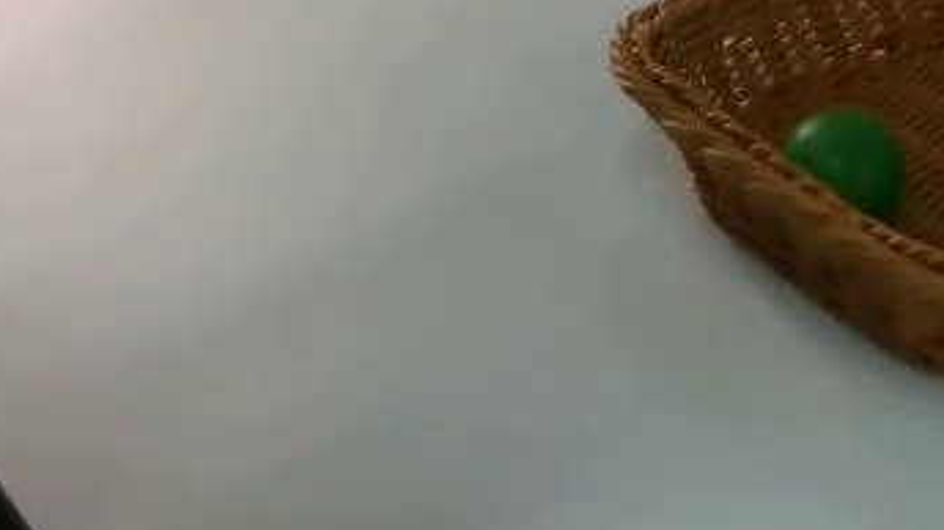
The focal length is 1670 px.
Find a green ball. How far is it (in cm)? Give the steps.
Pixel: (841, 144)
Edge pixels: (808, 120), (901, 187)
Span in pixels = sqrt((901 - 808)^2 + (187 - 120)^2) = 115 px
True span ≈ 3.8 cm
Depth = focal length * true span / span in pixels = 1670 * 3.8 / 115 = 55.2 cm
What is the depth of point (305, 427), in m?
0.543
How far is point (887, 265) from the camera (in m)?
0.487
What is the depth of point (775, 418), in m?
0.535
